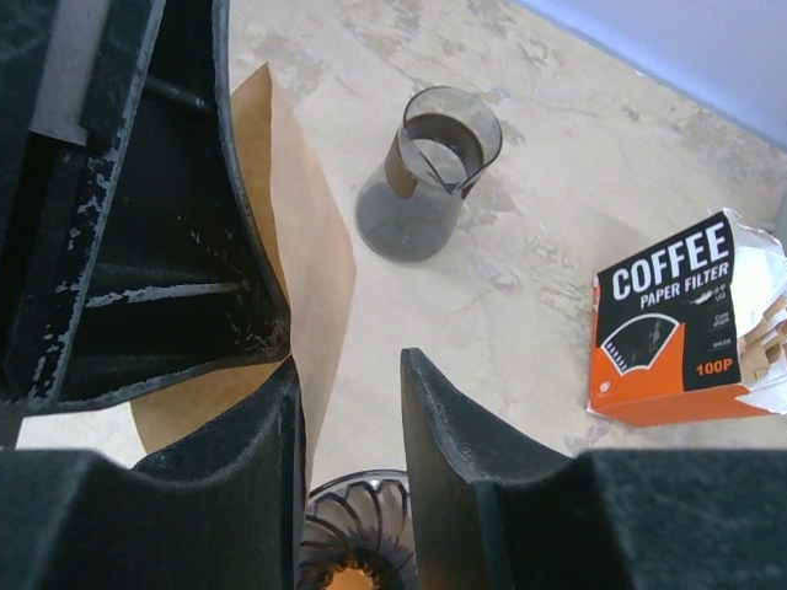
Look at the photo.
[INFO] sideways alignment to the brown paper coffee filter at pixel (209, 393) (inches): 1.7 to the left
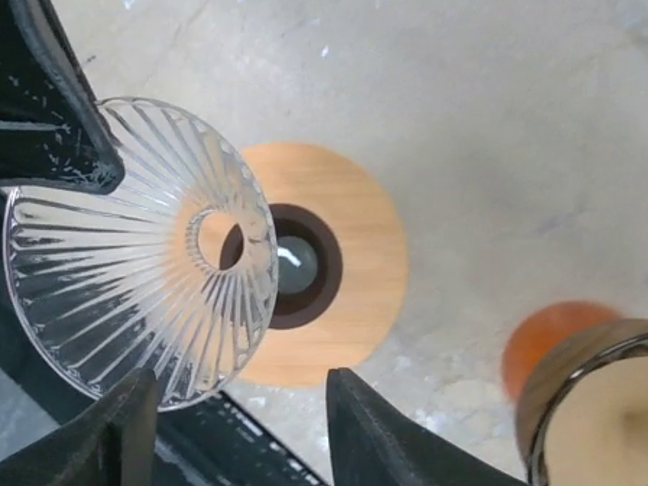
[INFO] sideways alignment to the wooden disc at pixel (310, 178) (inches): 1.2 to the right
